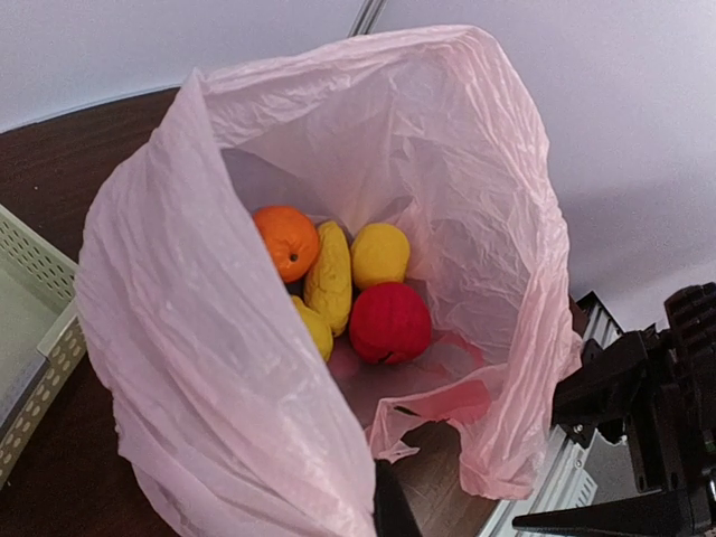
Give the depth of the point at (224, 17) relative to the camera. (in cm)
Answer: 46.2 centimeters
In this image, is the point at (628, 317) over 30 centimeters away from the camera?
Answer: yes
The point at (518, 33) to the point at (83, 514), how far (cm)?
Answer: 81.9 centimeters
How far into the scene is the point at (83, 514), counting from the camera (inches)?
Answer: 7.2 inches
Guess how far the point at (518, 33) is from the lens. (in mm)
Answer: 511 millimeters
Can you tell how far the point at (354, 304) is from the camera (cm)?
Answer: 34.6 centimeters
